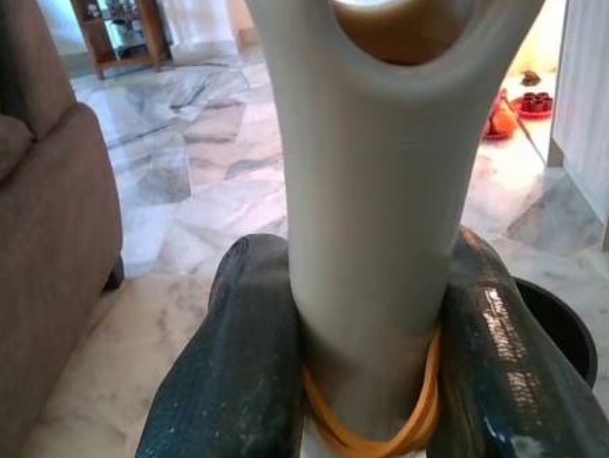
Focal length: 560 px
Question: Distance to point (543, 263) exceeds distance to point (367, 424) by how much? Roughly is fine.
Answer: Roughly 46 inches.

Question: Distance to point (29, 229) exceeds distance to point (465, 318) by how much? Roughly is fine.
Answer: Roughly 35 inches.

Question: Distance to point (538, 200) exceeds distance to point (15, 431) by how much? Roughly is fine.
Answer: Roughly 21 inches.

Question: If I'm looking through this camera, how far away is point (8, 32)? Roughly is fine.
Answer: I'd estimate 40 inches.

